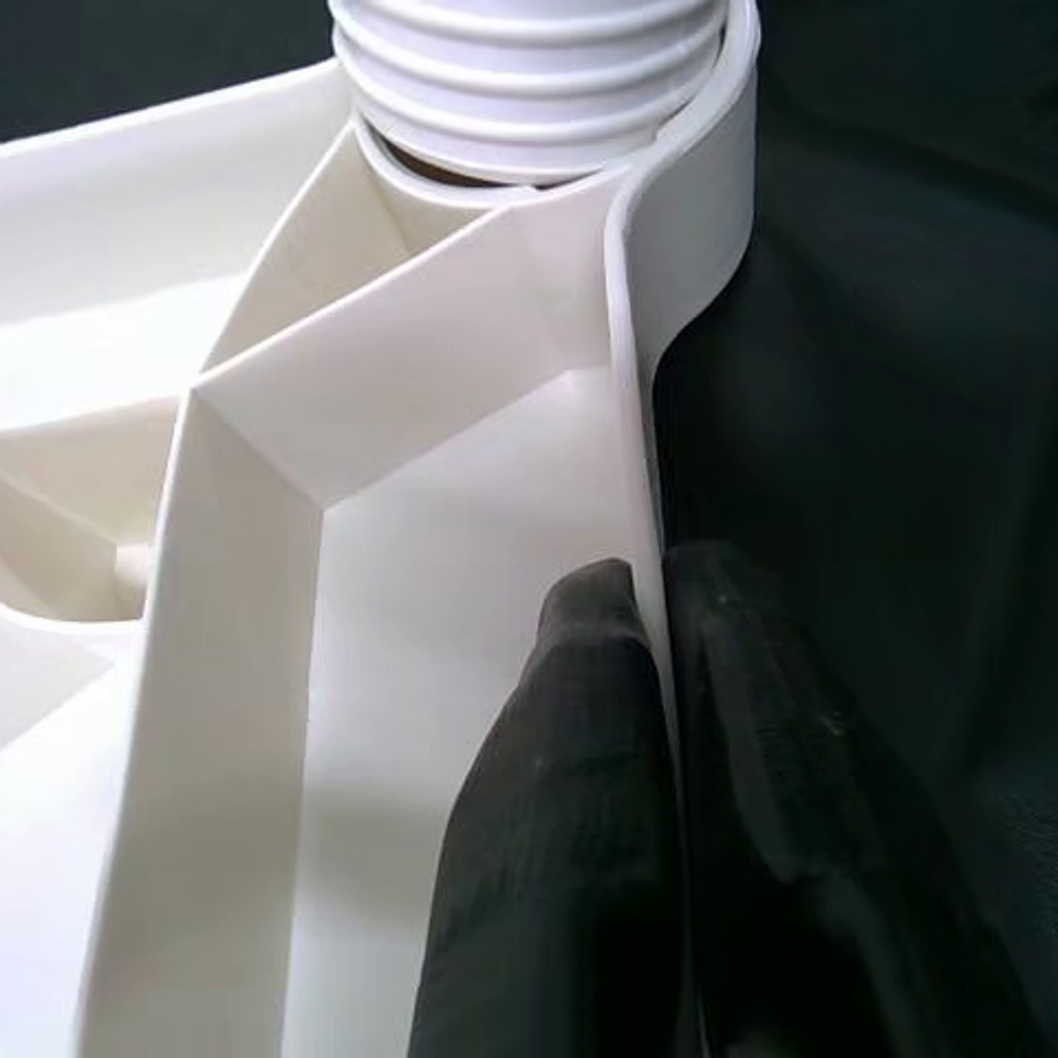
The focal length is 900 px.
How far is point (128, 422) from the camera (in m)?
0.135
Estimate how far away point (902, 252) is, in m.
0.132
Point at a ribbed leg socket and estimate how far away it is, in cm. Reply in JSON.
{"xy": [530, 76], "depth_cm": 9.6}
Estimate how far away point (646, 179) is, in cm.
10.4
